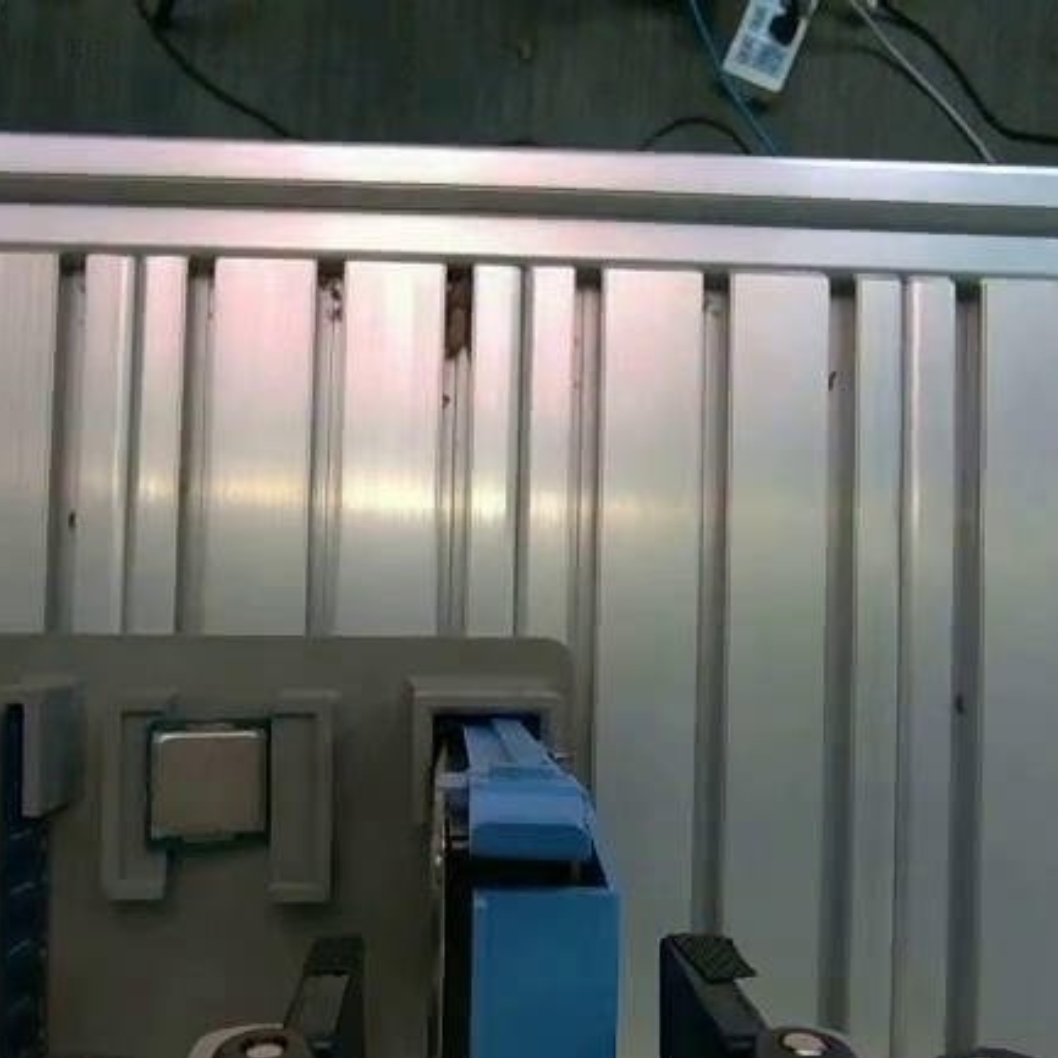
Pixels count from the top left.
From this photo, how wide is the square chip? No need to be exact.

I'd put it at 3 centimetres.

Find the distance between the square chip at (208, 783) and the blue strip at (23, 907). No need to be exact.

The distance is about 6 centimetres.

